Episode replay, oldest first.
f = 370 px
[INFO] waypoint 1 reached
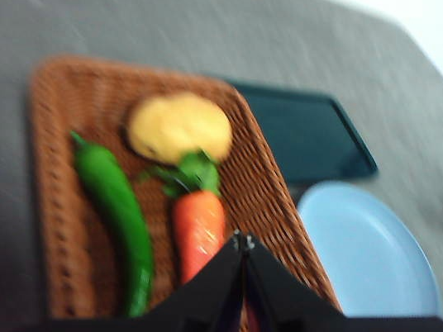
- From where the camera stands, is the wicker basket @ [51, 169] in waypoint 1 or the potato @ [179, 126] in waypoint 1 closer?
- The wicker basket.
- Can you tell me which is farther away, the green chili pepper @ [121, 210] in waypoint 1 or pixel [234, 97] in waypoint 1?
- Pixel [234, 97] in waypoint 1.
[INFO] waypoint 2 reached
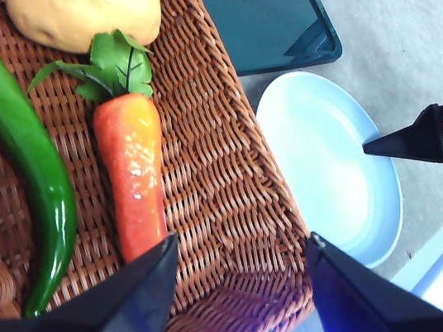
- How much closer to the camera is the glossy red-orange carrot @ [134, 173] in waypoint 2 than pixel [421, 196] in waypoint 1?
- 34.5 centimetres.
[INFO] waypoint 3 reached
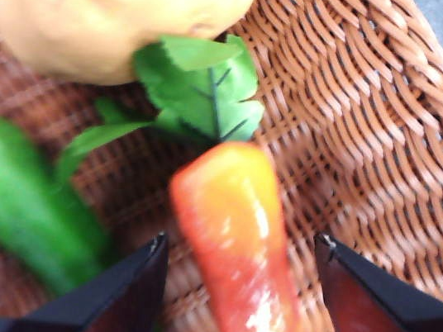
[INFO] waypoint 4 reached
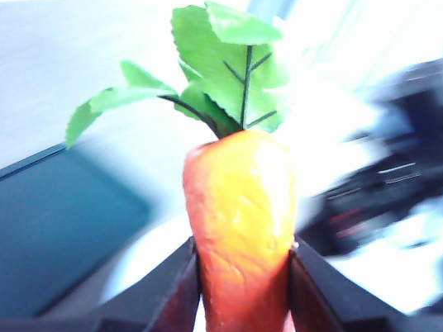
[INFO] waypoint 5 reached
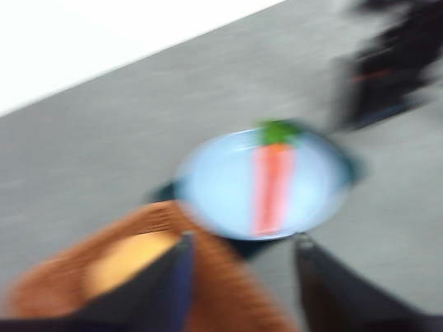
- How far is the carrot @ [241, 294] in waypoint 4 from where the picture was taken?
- 11.0 centimetres.
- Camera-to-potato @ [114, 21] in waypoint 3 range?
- 12.2 centimetres.
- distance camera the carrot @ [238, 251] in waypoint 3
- 12.1 centimetres.
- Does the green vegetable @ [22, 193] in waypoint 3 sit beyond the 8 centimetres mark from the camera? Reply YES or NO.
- YES.
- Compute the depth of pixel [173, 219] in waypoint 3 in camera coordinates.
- 16.3 centimetres.
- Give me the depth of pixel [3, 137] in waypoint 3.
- 14.0 centimetres.
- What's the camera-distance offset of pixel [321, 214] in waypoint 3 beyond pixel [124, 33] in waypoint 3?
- 3.7 centimetres.
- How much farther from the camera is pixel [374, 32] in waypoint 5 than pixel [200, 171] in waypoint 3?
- 68.4 centimetres.
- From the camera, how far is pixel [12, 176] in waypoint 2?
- 22.2 centimetres.
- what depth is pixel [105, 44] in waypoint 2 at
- 23.7 centimetres.
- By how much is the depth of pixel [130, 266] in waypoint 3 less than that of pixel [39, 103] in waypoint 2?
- 15.1 centimetres.
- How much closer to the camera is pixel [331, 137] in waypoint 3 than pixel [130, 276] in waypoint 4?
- 23.4 centimetres.
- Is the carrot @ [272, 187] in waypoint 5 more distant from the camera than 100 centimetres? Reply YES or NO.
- NO.
